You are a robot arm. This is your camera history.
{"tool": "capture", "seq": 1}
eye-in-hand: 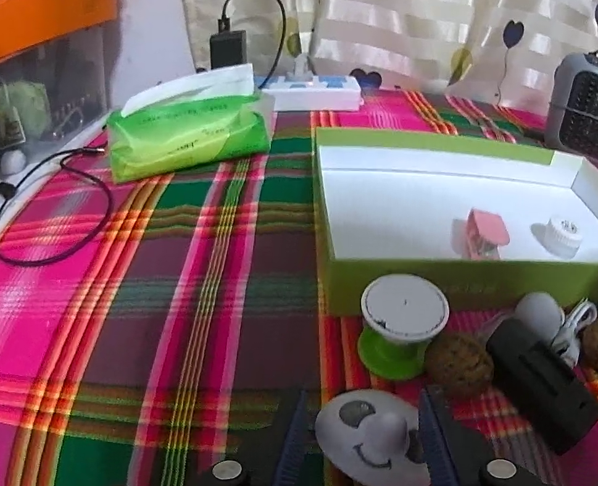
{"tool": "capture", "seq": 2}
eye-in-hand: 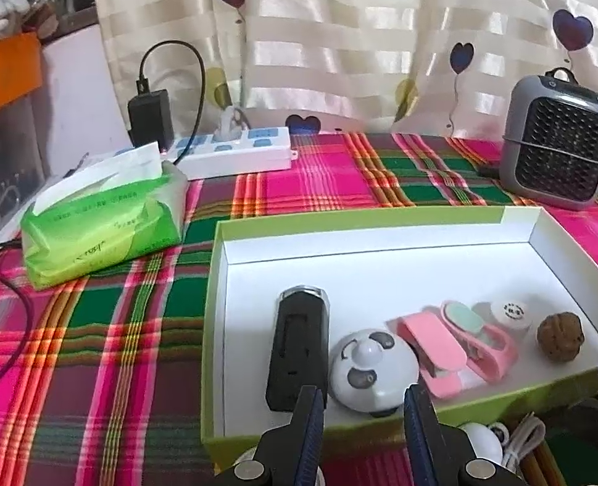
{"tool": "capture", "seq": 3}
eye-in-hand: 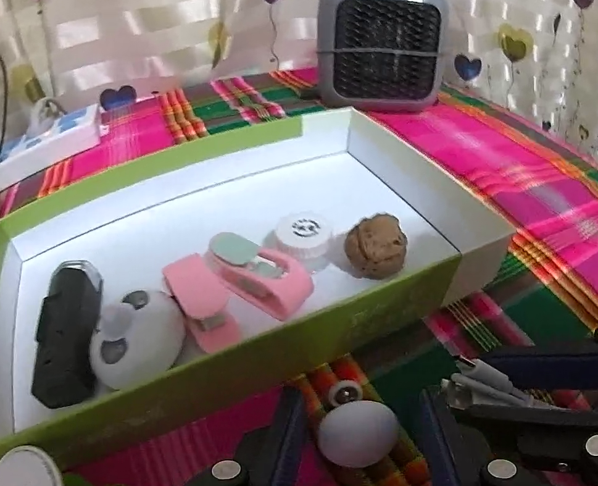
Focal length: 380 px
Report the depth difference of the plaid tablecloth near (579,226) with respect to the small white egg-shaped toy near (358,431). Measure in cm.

by 10.7 cm

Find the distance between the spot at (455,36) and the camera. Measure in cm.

It's about 47.9 cm away.

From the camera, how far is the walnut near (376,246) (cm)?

I'd say 16.2 cm.

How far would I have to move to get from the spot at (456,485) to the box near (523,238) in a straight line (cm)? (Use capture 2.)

Straight line: 25.9 cm.

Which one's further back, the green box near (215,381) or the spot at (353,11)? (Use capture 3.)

The spot at (353,11), it's more distant.

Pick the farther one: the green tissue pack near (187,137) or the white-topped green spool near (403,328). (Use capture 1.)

The green tissue pack sits farther back.

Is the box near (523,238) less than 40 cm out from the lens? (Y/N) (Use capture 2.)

Y.

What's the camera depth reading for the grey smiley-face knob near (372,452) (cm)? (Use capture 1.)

That's 10.3 cm.

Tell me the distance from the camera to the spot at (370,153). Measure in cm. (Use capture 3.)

Roughly 24.5 cm.

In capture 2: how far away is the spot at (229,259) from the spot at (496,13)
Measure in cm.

The distance is about 44.2 cm.

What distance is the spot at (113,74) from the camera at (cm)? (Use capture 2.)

Maybe 41.7 cm.

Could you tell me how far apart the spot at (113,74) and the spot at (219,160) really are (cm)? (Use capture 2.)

Looks like 21.2 cm.

